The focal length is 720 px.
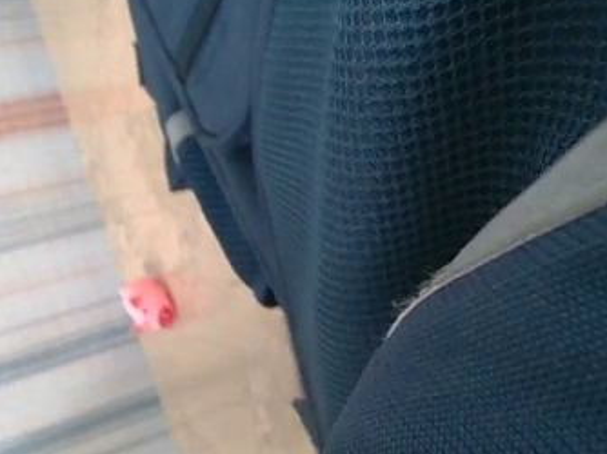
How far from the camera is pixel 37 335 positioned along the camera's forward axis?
64.1cm

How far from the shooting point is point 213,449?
20.65 inches

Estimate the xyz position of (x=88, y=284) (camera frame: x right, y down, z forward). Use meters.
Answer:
(-0.200, 0.054, 0.666)

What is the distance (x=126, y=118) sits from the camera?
499mm

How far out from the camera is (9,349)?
0.630 metres

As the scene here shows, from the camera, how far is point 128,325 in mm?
675

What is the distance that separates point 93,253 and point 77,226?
0.096 feet

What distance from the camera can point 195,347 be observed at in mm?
500

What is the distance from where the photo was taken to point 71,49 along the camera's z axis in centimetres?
57.5

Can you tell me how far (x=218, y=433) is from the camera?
1.655 ft

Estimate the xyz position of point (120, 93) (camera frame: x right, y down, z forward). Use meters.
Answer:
(-0.124, -0.090, 0.493)

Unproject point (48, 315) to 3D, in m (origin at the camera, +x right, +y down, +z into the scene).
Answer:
(-0.231, 0.080, 0.648)

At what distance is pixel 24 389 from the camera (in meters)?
0.629
